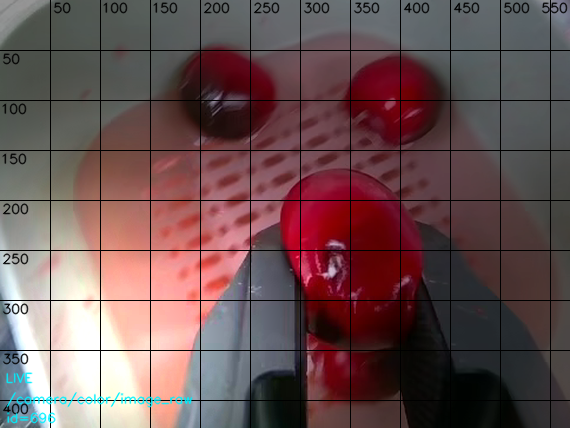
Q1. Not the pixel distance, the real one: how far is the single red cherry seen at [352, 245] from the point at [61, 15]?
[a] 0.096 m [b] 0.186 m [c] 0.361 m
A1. a

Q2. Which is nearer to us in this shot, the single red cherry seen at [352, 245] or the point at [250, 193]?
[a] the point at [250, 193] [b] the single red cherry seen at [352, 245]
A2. b

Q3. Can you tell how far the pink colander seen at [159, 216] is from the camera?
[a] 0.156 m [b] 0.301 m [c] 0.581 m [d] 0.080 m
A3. a

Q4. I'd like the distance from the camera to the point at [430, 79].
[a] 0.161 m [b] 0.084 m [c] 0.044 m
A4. a

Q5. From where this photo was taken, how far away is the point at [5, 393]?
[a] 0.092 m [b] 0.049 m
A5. a

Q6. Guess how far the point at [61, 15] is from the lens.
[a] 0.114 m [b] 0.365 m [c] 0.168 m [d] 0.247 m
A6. a

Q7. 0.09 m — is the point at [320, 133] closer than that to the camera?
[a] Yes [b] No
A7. b

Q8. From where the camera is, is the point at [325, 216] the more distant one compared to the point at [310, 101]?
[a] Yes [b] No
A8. b

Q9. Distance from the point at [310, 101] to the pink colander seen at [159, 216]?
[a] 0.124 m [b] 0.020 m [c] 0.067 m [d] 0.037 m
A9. c

